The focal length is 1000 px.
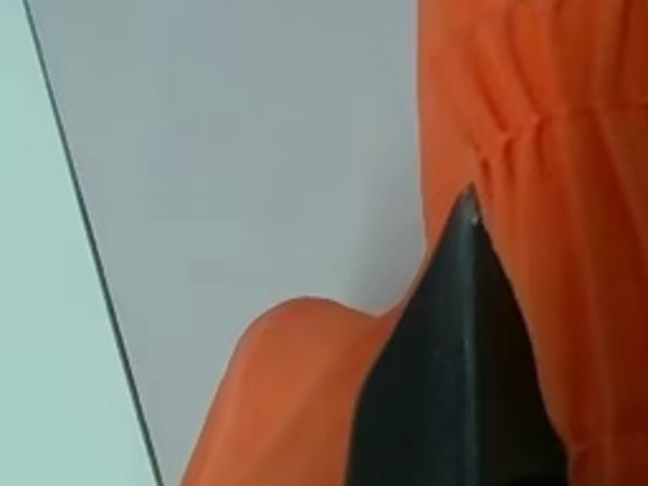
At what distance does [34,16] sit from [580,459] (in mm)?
370

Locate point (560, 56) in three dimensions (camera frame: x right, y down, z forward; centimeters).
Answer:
(1.5, -1.2, 6.1)

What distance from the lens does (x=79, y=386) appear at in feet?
1.133

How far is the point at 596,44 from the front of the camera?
6.0 cm

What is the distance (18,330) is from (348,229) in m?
0.138

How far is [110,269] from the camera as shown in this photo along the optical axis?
0.347m

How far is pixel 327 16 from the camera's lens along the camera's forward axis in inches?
12.12

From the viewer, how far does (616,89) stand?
0.198ft

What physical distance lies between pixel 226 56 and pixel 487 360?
28.0 centimetres

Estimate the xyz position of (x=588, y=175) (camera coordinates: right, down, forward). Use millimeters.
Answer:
(16, -4, 60)

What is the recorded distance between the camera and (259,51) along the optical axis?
32.3 centimetres

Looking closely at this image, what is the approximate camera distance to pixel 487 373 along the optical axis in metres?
0.062

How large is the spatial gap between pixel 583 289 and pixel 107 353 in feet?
0.963

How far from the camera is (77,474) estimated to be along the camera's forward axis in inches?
13.34

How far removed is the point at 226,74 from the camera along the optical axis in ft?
1.081

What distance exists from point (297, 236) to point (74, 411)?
3.93 inches

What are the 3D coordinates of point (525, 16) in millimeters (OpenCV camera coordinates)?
(13, -14, 61)
